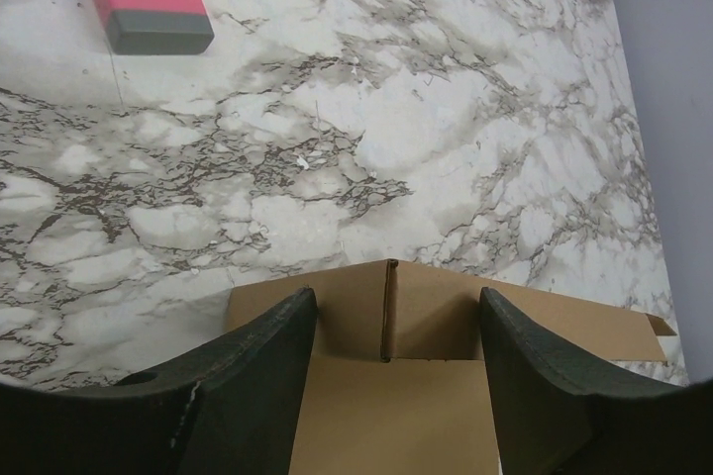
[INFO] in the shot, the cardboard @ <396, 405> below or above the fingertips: below
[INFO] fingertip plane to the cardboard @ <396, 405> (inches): 0.8
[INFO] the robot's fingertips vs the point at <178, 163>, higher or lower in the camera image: lower
